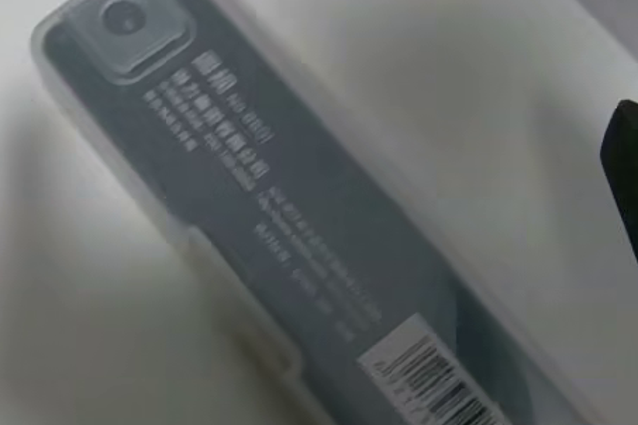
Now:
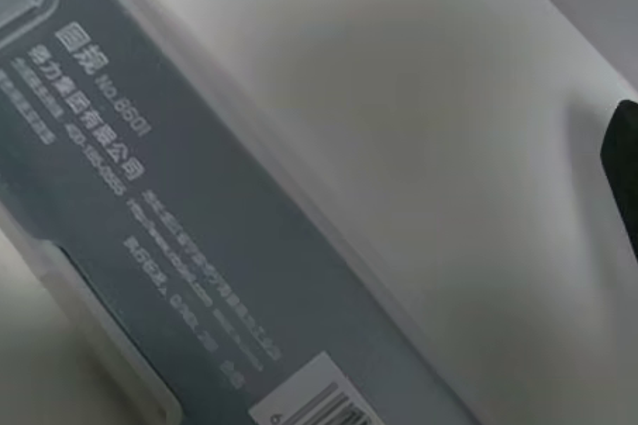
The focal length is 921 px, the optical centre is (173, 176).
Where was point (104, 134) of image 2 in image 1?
[236, 141]
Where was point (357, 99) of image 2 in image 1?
[435, 107]
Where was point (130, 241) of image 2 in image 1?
[259, 227]
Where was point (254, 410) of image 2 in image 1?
[361, 359]
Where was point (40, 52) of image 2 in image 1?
[181, 76]
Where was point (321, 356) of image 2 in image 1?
[415, 317]
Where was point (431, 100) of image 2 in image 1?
[499, 107]
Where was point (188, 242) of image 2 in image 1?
[305, 228]
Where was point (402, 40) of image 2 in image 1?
[473, 55]
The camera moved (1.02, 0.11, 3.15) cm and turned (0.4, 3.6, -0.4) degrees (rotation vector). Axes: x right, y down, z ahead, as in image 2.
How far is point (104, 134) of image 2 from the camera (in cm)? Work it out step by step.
In image 1: (236, 141)
Lens distortion: small
Corrected for the turn = (236, 141) rotated by (-0.4, -3.6, 0.4) degrees = (178, 148)
Disparity in x = 178 − 104 = 74 px
Pixels from centre = 178 − 173 = 5 px
Depth = (focal length × move right − pixels from centre × move ahead) ÷ disparity = (921 × 1.02 − 5 × 3.15) ÷ 74 = (939.42 − 15.75) ÷ 74 = 923.67 ÷ 74 = 12.5 cm
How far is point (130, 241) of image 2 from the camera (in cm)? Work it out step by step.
In image 1: (259, 227)
Lens distortion: small
Corrected for the turn = (259, 227) rotated by (-0.4, -3.6, 0.4) degrees = (201, 234)
Disparity in x = 201 − 130 = 71 px
Pixels from centre = 201 − 173 = 28 px
Depth = (focal length × move right − pixels from centre × move ahead) ÷ disparity = (921 × 1.02 − 28 × 3.15) ÷ 71 = (939.42 − 88.2) ÷ 71 = 851.22 ÷ 71 = 12.0 cm
